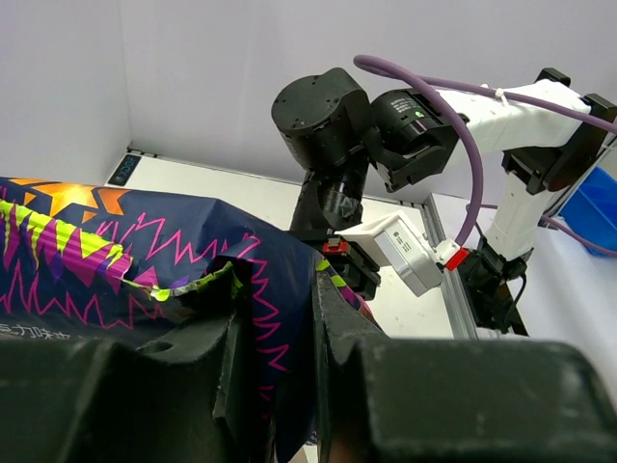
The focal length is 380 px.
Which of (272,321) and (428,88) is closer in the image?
(272,321)

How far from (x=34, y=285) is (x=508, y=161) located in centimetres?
55.3

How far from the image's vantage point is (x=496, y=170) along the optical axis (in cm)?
93.8

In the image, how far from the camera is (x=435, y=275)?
0.256 meters

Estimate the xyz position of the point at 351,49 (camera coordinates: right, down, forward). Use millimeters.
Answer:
(98, -361, 733)

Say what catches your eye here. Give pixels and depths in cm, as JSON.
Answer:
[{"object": "chip bag", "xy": [145, 260], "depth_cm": 9.7}]

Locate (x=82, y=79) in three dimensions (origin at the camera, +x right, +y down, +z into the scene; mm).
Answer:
(-360, -256, 615)

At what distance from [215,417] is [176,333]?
2.1 cm

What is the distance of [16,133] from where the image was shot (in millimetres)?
486

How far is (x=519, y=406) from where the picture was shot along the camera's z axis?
0.101 feet

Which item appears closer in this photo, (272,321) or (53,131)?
(272,321)

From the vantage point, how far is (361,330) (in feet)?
0.281

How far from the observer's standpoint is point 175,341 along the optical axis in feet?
0.256

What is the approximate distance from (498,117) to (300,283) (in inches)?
13.24

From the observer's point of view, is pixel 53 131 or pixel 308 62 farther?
pixel 308 62

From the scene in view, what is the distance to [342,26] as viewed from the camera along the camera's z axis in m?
0.704

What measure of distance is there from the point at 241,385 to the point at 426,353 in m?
0.075

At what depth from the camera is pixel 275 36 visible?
0.720 m
